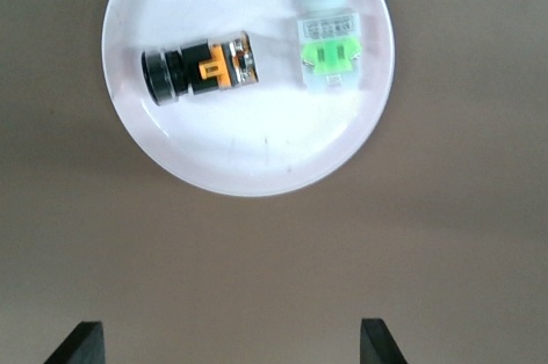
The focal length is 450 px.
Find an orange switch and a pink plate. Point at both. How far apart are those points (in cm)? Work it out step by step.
Orange switch: pixel (199, 68), depth ≈ 26.9 cm
Pink plate: pixel (235, 157), depth ≈ 32.8 cm
Difference across the image ≈ 5.5 cm
Depth difference = 32.8 - 26.9 = 5.9 cm
Total distance = √(difference across the image² + depth difference²) = √(5.5² + 5.9²) = 8.1 cm
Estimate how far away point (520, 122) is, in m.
0.32
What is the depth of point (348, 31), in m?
0.27
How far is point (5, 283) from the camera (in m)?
0.39
